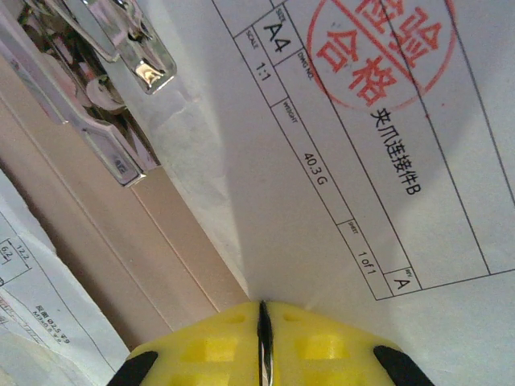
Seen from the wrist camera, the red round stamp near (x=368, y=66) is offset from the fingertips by 1.8 cm to the right.
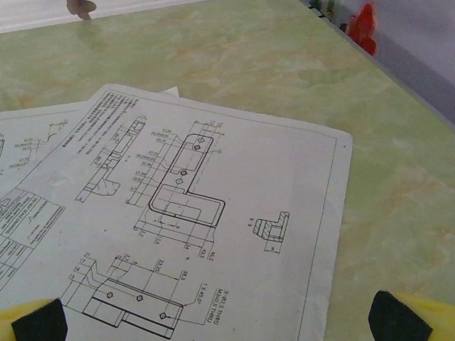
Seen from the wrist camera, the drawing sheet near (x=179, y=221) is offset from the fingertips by 2.2 cm to the left.
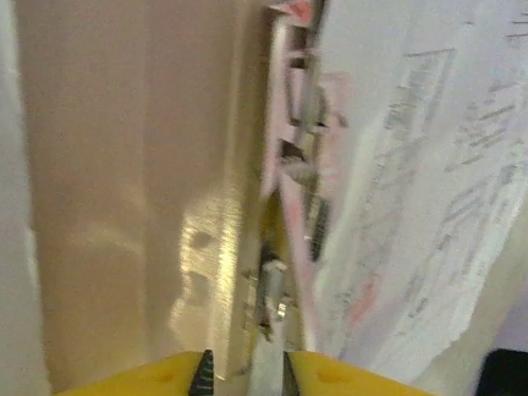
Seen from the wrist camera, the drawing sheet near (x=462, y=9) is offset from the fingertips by 6.1 cm to the right.
